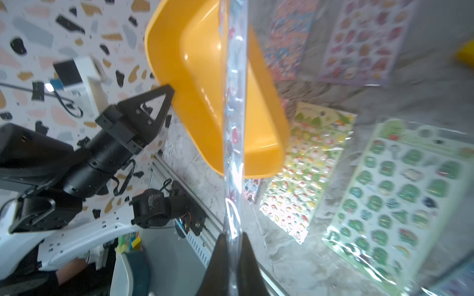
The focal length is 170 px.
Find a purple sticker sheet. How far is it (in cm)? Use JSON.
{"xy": [371, 28], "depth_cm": 25.1}
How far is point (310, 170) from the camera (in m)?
0.293
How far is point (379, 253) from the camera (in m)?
0.223
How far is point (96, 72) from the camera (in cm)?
22.3
